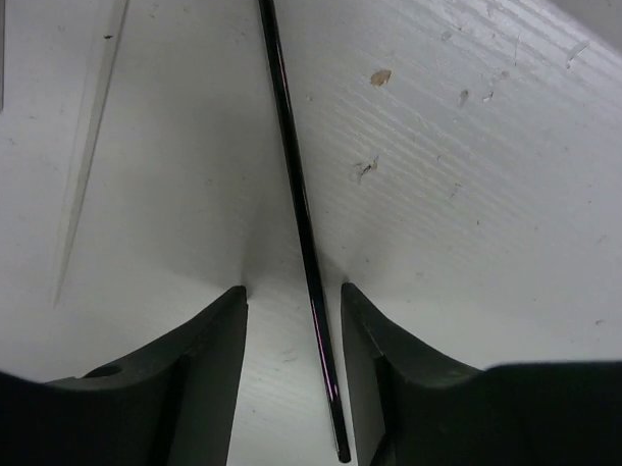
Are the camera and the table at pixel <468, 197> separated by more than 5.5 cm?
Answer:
yes
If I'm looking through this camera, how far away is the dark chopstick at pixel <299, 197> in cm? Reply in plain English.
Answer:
I'd say 13.1 cm.
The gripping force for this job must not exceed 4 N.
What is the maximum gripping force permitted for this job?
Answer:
4 N
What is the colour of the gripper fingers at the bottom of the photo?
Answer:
The gripper fingers are black.
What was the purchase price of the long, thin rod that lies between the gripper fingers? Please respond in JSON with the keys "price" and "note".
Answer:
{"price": null, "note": "The price cannot be determined from the photo."}
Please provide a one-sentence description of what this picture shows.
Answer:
The picture shows two gripper fingers on either side of a long, thin, dark rod lying on a pale, scratched surface, with a paler thin strip to the left.
